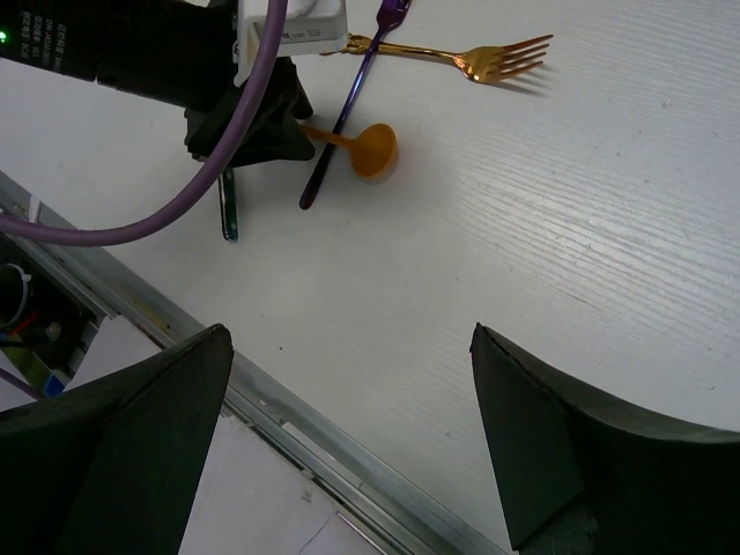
The point at x=380, y=320 is at a depth of 12.8in.
Along the camera's viewing axis, the point at x=82, y=523 is 2.9in out.
The depth of the point at x=563, y=471 is 3.1in.
The camera's distance to the point at x=229, y=204 comes out to 15.2in.
Going straight from the point at x=0, y=139 to the point at x=563, y=471 covers 28.7in.
